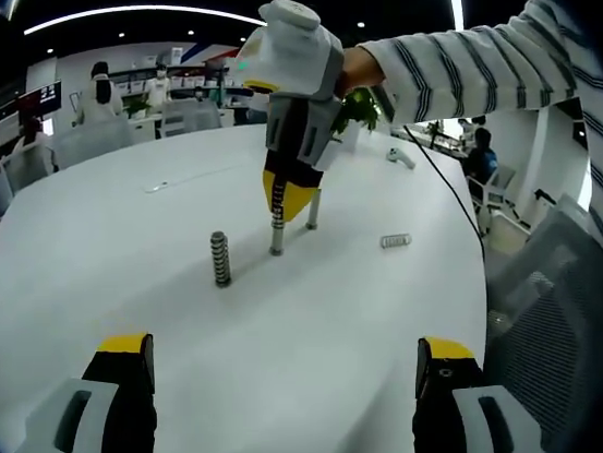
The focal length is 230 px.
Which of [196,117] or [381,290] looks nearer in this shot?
[381,290]

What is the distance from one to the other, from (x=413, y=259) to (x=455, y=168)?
3.801 ft

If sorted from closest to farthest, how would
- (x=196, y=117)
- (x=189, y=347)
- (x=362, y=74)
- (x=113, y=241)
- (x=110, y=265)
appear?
(x=189, y=347) → (x=362, y=74) → (x=110, y=265) → (x=113, y=241) → (x=196, y=117)

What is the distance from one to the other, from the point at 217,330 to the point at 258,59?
0.696 ft

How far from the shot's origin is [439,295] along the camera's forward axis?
0.23 m

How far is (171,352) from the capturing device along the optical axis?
0.468 feet

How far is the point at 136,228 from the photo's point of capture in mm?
274

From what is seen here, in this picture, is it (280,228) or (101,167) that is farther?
(101,167)

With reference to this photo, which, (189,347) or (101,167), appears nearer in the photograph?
(189,347)

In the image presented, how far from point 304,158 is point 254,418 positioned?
211 mm

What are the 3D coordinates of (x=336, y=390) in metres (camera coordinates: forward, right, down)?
(0.138, 0.027, 0.120)

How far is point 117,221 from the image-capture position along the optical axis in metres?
0.28

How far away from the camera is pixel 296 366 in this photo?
0.503ft

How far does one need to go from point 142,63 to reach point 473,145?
6.55 metres

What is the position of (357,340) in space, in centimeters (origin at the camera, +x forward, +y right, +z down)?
(18.0, 4.9, 9.8)

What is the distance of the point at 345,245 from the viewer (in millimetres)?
302

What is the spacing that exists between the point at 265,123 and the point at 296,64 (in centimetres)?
143.9

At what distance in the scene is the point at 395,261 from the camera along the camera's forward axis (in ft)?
0.93

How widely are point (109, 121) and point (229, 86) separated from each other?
511.8 centimetres

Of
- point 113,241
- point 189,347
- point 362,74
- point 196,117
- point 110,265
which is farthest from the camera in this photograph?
point 196,117

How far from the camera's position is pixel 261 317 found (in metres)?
0.19

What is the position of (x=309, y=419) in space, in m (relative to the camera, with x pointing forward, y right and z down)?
(0.116, 0.007, 0.130)

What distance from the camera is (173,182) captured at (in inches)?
16.74
